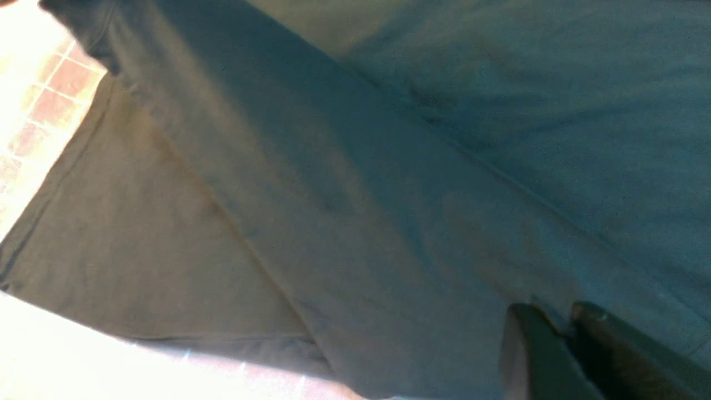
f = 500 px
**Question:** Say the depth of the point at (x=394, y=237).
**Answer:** 37.8 centimetres.

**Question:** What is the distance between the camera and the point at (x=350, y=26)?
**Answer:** Roughly 47.6 centimetres.

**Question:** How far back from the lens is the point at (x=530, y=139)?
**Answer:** The point at (x=530, y=139) sits about 38.6 centimetres away.

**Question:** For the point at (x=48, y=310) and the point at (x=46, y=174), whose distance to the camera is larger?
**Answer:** The more distant is the point at (x=46, y=174).

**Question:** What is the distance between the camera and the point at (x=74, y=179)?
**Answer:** I'd say 49.6 centimetres.

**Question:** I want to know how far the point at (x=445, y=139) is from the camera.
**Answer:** 40.4 centimetres.

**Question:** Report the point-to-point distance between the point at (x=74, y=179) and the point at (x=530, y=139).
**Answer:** I'd say 42.6 centimetres.

